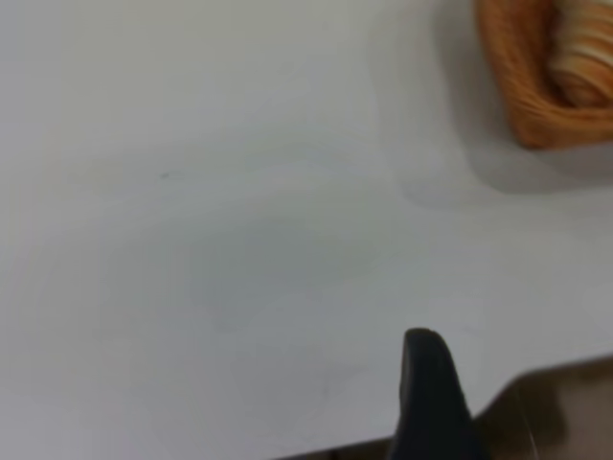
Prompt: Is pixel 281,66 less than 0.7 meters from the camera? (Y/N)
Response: Y

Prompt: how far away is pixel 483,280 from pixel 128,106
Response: 0.321 meters

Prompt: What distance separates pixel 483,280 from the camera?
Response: 0.440 meters

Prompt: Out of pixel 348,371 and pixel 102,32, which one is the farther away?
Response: Pixel 102,32

